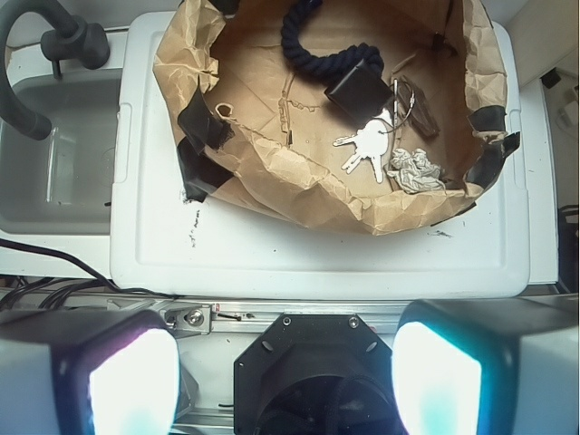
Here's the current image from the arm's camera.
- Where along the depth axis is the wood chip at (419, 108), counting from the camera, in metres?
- about 0.288 m
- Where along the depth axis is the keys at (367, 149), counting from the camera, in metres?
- about 0.295 m
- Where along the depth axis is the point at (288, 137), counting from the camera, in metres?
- about 0.300 m
